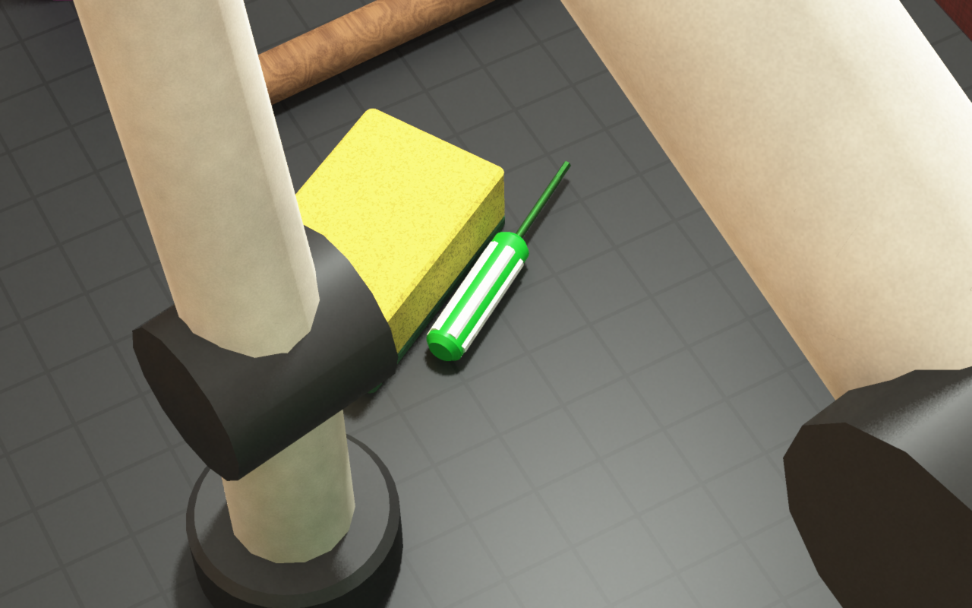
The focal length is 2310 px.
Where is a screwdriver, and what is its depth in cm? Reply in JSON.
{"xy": [484, 286], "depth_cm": 103.3}
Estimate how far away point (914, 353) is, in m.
0.41
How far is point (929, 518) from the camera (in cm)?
39.6
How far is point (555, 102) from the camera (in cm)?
112.0
